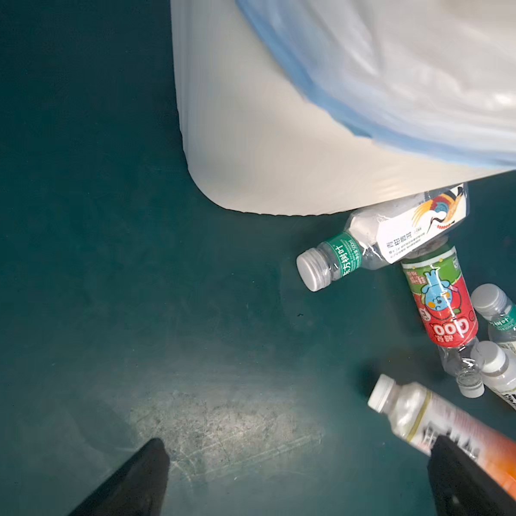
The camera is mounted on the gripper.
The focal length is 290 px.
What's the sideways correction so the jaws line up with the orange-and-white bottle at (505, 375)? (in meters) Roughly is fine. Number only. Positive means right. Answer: 0.29
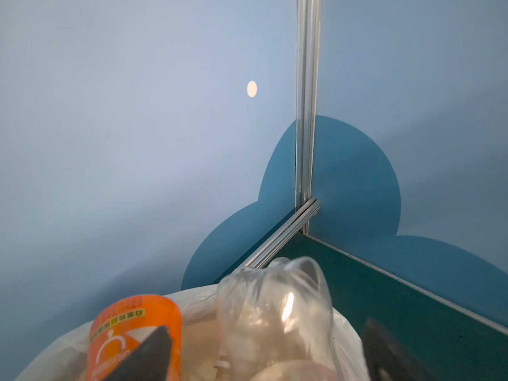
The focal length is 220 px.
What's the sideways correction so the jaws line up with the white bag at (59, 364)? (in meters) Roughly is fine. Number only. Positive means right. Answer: -0.15
